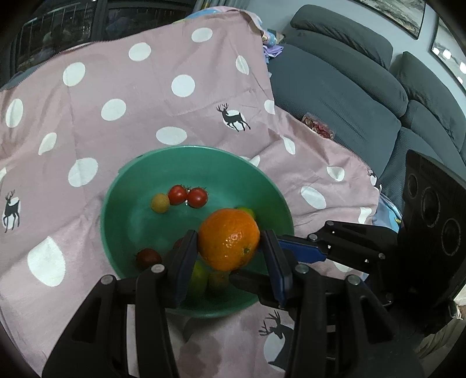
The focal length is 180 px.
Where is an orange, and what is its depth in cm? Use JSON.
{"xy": [229, 235], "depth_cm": 10.4}
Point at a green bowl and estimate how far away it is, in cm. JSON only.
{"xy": [130, 226], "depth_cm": 19.7}
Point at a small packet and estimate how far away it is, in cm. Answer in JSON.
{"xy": [311, 121], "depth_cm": 52.7}
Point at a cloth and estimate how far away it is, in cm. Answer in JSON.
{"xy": [102, 104], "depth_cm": 32.6}
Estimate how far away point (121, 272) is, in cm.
11.2
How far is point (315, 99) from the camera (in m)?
0.55
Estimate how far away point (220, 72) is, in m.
0.44
